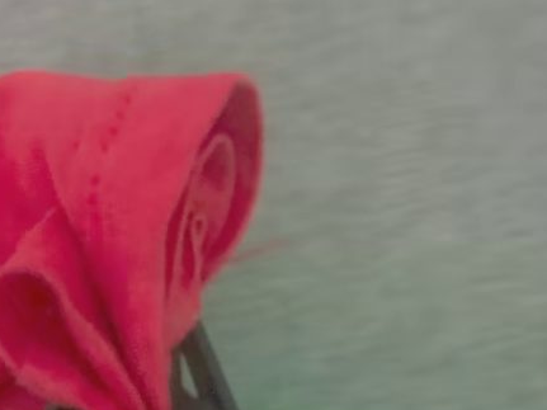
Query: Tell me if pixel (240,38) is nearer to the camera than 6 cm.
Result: No
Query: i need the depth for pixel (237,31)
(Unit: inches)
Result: ~6.0 in
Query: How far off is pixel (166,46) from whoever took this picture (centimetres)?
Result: ~14.9 cm
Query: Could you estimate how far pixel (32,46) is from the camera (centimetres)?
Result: ~14.4 cm
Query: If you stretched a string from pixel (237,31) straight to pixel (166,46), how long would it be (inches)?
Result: ~0.7 in
